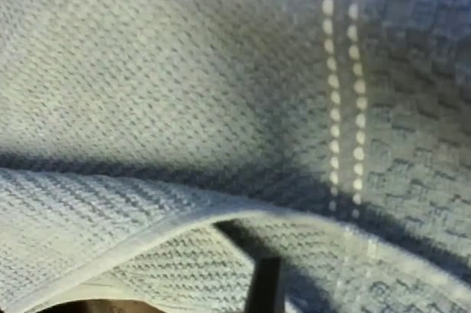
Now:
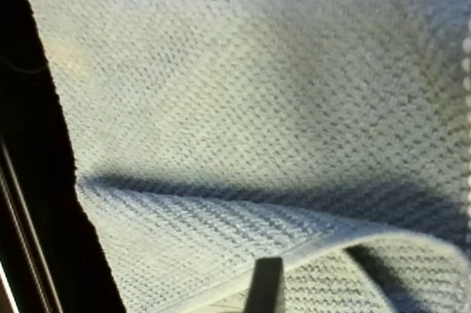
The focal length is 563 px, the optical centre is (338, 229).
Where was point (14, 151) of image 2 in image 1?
out of view
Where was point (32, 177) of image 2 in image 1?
out of view
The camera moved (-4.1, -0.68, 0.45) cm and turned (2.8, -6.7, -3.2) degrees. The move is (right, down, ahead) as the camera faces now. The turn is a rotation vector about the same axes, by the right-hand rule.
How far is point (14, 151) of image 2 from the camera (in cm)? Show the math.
In image 1: out of view, so can't triangulate
Depth ~ 45.2 cm
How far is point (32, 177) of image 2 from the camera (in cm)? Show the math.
In image 1: out of view, so can't triangulate
Depth ~ 46.3 cm
